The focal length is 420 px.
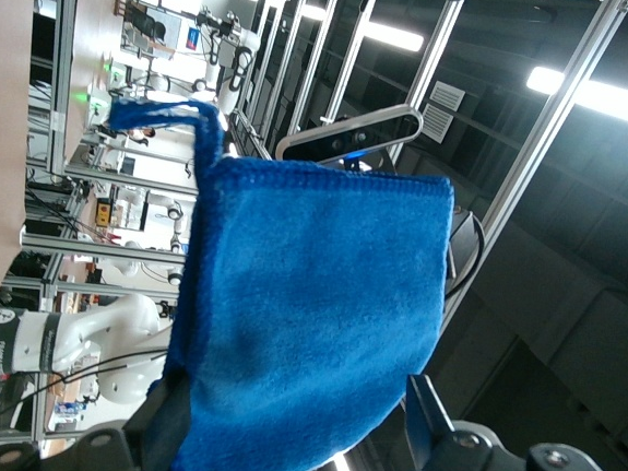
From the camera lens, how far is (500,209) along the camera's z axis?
38.94 inches

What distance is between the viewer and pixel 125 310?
810 millimetres

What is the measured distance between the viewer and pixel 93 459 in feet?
0.338

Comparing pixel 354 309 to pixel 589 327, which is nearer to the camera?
pixel 354 309

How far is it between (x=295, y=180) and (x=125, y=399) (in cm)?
70.0

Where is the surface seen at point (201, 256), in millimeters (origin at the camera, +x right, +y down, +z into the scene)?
(-37, 7, 141)

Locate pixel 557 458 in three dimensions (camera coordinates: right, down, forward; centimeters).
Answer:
(5.7, 5.2, 9.6)

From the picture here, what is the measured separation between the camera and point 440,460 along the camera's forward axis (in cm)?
10.0

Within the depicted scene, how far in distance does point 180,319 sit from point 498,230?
1006mm

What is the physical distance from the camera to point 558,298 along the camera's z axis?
86.17 inches

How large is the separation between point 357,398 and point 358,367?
0.056 ft

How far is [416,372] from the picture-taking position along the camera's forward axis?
0.205 metres

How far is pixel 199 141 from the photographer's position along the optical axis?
0.138 meters

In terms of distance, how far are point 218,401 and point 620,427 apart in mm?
2357

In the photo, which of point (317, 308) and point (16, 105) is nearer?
point (317, 308)

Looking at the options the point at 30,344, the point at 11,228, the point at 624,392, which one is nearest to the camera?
the point at 30,344

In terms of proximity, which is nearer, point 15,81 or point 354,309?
point 354,309

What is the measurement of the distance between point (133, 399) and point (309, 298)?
672 millimetres

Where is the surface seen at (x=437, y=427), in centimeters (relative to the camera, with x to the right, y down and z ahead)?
(3.4, 5.4, 11.5)

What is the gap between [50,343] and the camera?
2.388 ft

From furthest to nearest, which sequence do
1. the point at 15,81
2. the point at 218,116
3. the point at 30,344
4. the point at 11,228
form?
the point at 11,228
the point at 15,81
the point at 30,344
the point at 218,116

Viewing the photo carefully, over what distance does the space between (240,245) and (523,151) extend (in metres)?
0.967

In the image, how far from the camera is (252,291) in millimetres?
152
